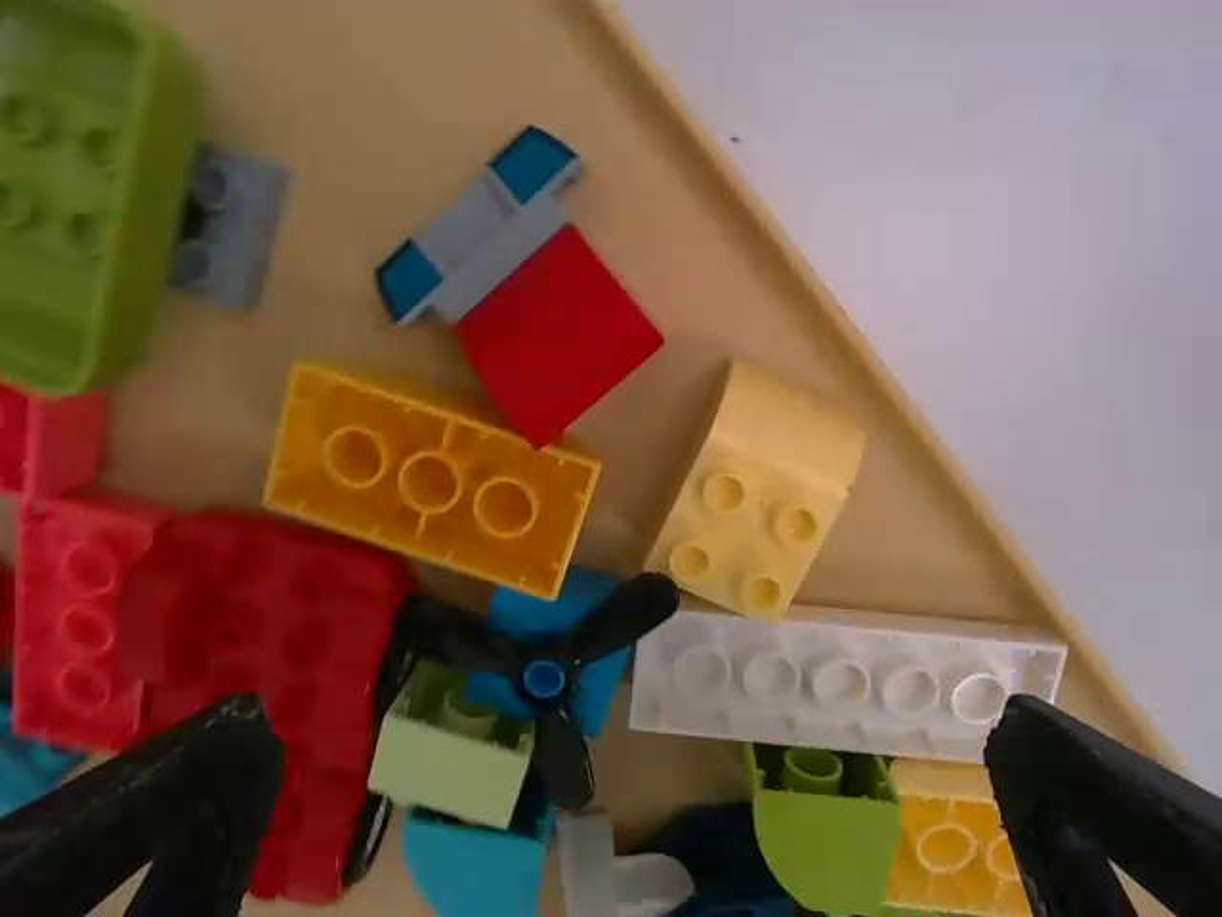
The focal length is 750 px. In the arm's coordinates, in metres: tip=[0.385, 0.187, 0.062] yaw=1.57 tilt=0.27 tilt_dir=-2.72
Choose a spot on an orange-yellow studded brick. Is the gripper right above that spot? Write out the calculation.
Orange-yellow studded brick: at (428, 480)
Spot straight below the gripper: (665, 561)
Offset right in the picture ≈ -0.049 m
Offset up in the picture ≈ 0.018 m
Picture right, in the arm's axes = (cos(yaw), sin(yaw)) = (cos(1.57), sin(1.57)) = (0.001, 1.000)
Picture up, in the arm's axes = (-sin(yaw), cos(yaw)) = (-1.000, 0.001)
Move = offset right × picture right + offset up × picture up = -0.049 × (0.001, 1.000) + 0.018 × (-1.000, 0.001) = (-0.018, -0.049) m
Goal = tip + move = (0.385, 0.187) + (-0.018, -0.049) = (0.367, 0.138) m
Length of the move = √((-0.018)² + (-0.049)²) = 0.052 m
Lined up (within 0.02 m)? 0.052 ≥ 0.02, so no
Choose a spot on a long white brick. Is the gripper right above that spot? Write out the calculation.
Long white brick: at (852, 675)
Spot straight below the gripper: (665, 561)
Offset right in the picture ≈ 0.043 m
Offset up in the picture ≈ -0.030 m
Picture right, in the arm's axes = (cos(yaw), sin(yaw)) = (cos(1.57), sin(1.57)) = (0.001, 1.000)
Picture up, in the arm's axes = (-sin(yaw), cos(yaw)) = (-1.000, 0.001)
Move = offset right × picture right + offset up × picture up = 0.043 × (0.001, 1.000) + (-0.030) × (-1.000, 0.001) = (0.030, 0.043) m
Goal = tip + move = (0.385, 0.187) + (0.030, 0.043) = (0.415, 0.230) m
Length of the move = √(0.030² + 0.043²) = 0.052 m
Lined up (within 0.02 m)? 0.052 ≥ 0.02, so no
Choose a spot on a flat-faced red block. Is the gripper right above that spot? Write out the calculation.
Flat-faced red block: at (558, 335)
Spot straight below the gripper: (665, 561)
Offset right in the picture ≈ -0.020 m
Offset up in the picture ≈ 0.048 m
Picture right, in the arm's axes = (cos(yaw), sin(yaw)) = (cos(1.57), sin(1.57)) = (0.001, 1.000)
Picture up, in the arm's axes = (-sin(yaw), cos(yaw)) = (-1.000, 0.001)
Move = offset right × picture right + offset up × picture up = -0.020 × (0.001, 1.000) + 0.048 × (-1.000, 0.001) = (-0.048, -0.020) m
Goal = tip + move = (0.385, 0.187) + (-0.048, -0.020) = (0.337, 0.167) m
Length of the move = √((-0.048)² + (-0.020)²) = 0.052 m
Lined up (within 0.02 m)? 0.052 ≥ 0.02, so no
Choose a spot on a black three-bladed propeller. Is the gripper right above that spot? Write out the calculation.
Black three-bladed propeller: at (547, 679)
Spot straight below the gripper: (665, 561)
Offset right in the picture ≈ -0.025 m
Offset up in the picture ≈ -0.026 m
Picture right, in the arm's axes = (cos(yaw), sin(yaw)) = (cos(1.57), sin(1.57)) = (0.001, 1.000)
Picture up, in the arm's axes = (-sin(yaw), cos(yaw)) = (-1.000, 0.001)
Move = offset right × picture right + offset up × picture up = -0.025 × (0.001, 1.000) + (-0.026) × (-1.000, 0.001) = (0.026, -0.025) m
Goal = tip + move = (0.385, 0.187) + (0.026, -0.025) = (0.411, 0.162) m
Length of the move = √(0.026² + (-0.025)²) = 0.036 m
Lined up (within 0.02 m)? 0.036 ≥ 0.02, so no
